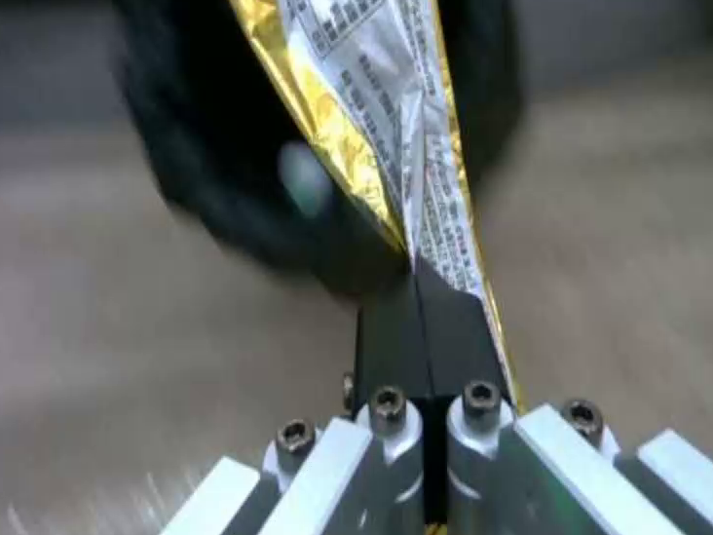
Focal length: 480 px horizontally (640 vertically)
Input: Estimate the distance from the camera to the point at (x=387, y=347).
Output: 10.9 cm, roughly.
Input: Estimate the distance from the camera to the point at (x=621, y=10).
Output: 78.1 cm, roughly.
Input: Estimate the distance from the camera to the point at (x=378, y=124).
Output: 12.9 cm, roughly.
Input: Estimate the distance from the camera to the point at (x=534, y=11).
Output: 75.0 cm, roughly.
Input: Estimate the distance from the camera to the point at (x=363, y=138).
Output: 12.9 cm, roughly.
Input: Estimate the distance from the camera to the point at (x=544, y=12).
Output: 75.4 cm, roughly.
Input: How far is the point at (x=621, y=10) from the point at (x=387, y=347)?
Output: That's roughly 87.3 cm.
